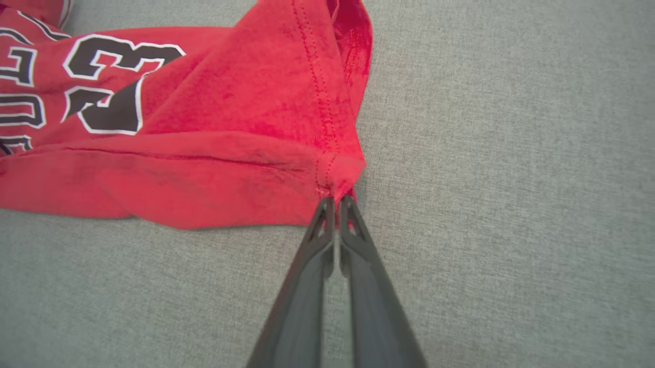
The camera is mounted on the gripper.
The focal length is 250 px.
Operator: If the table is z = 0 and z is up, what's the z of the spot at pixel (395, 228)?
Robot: Its height is 0.000 m.
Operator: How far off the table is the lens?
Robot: It's 0.142 m up.
